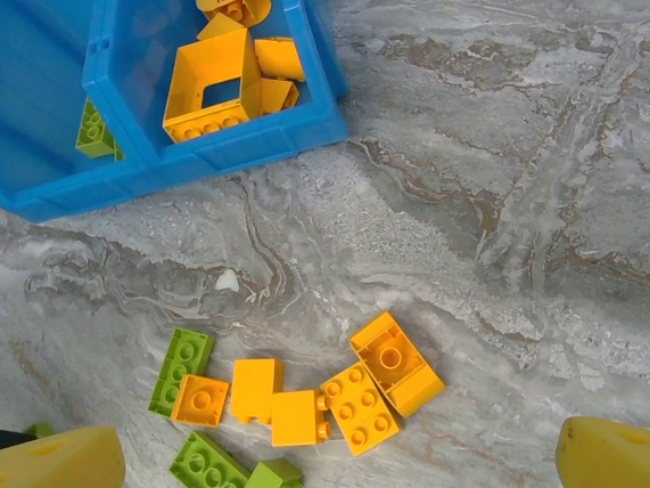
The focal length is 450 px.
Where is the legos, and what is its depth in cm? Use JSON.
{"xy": [359, 406], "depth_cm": 26.9}
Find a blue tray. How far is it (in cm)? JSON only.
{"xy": [244, 149], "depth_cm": 33.3}
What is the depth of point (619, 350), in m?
0.25
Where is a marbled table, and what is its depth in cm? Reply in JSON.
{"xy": [539, 171], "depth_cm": 29.8}
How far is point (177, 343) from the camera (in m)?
0.34
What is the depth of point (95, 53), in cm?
30.9
